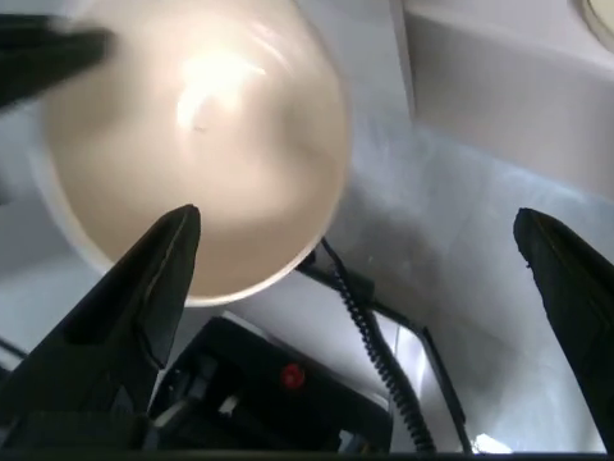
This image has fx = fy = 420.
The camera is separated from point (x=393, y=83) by 0.430 meters.
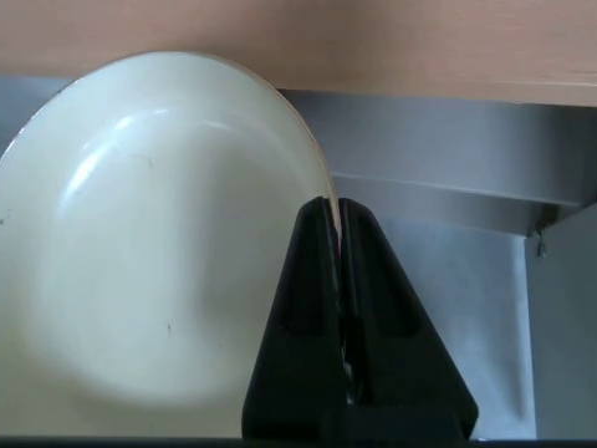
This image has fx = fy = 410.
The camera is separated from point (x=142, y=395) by 0.152 meters.
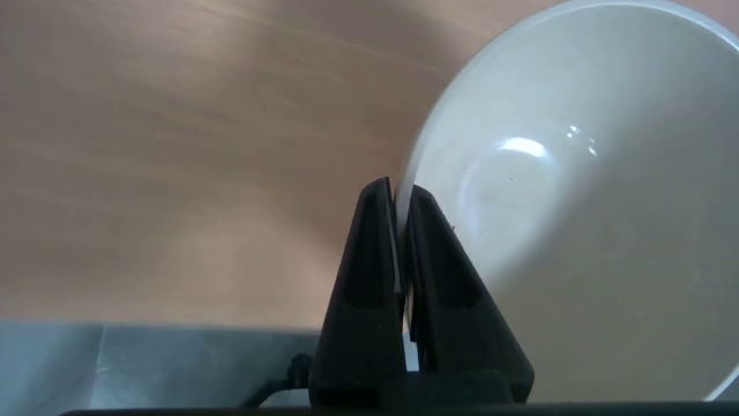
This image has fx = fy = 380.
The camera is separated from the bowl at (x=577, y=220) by 0.167 meters.
